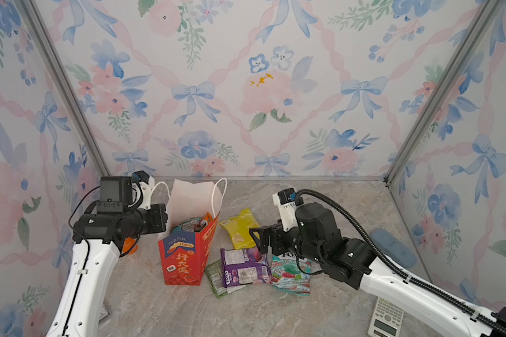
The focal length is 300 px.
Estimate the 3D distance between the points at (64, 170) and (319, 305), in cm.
92.0
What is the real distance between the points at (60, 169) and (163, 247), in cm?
49.9
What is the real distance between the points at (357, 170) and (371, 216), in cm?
23.0
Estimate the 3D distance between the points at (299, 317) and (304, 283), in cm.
10.2
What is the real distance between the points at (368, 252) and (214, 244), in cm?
58.6
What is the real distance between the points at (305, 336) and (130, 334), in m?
0.497
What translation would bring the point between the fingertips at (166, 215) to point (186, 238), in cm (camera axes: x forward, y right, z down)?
-1.4, 5.5, 5.9
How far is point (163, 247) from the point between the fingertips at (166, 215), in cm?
8.8
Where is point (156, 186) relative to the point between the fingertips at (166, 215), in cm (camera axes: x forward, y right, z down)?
-6.4, -0.9, -7.3
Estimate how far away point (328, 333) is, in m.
0.847
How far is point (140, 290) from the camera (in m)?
0.926
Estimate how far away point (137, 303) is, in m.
0.901
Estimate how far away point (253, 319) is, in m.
0.869
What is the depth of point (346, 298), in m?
0.912
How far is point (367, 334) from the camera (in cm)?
84.0
